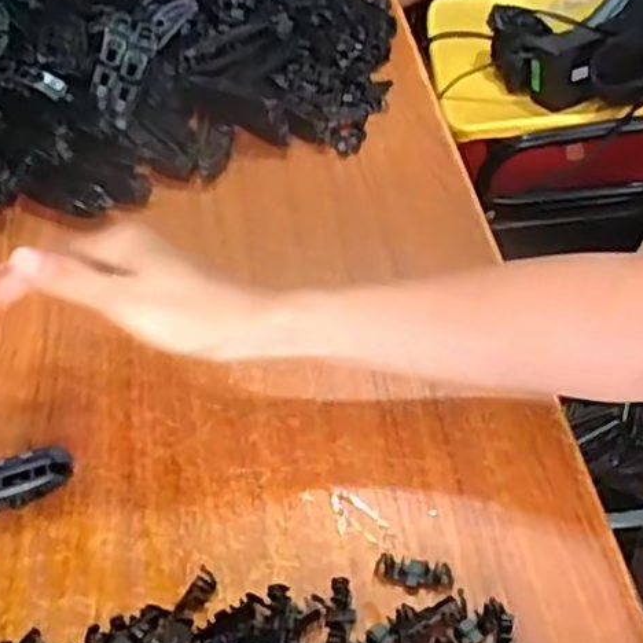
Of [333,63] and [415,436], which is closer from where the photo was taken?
[415,436]

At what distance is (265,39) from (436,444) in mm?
394

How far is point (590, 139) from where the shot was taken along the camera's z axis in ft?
3.051

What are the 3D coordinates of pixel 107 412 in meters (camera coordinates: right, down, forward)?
(-0.113, 0.050, 0.476)

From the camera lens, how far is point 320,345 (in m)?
0.407

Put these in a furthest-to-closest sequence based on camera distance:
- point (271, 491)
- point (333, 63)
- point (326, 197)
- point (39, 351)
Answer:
1. point (333, 63)
2. point (326, 197)
3. point (39, 351)
4. point (271, 491)

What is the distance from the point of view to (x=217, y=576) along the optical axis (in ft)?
1.303

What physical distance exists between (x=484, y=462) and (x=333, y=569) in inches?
3.64

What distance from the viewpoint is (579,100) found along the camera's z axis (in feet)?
3.141

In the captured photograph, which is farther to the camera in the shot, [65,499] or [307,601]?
[65,499]

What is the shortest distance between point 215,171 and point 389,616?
0.350 metres

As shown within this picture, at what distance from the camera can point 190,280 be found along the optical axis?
1.337 ft

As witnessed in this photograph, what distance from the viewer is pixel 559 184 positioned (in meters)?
0.969

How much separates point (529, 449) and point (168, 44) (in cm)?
45.1

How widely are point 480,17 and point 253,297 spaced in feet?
2.793

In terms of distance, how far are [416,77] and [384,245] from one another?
18.6cm

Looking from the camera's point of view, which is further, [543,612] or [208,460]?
[208,460]

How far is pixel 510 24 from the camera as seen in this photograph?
1005 mm

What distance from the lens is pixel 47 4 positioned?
734mm

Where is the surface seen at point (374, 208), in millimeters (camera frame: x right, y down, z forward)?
(37, -75, 570)

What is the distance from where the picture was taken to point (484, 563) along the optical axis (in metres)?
0.381

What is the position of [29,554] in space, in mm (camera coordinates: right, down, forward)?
(-136, 111, 422)

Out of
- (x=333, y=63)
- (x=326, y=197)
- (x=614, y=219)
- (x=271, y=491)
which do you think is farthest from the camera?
(x=614, y=219)
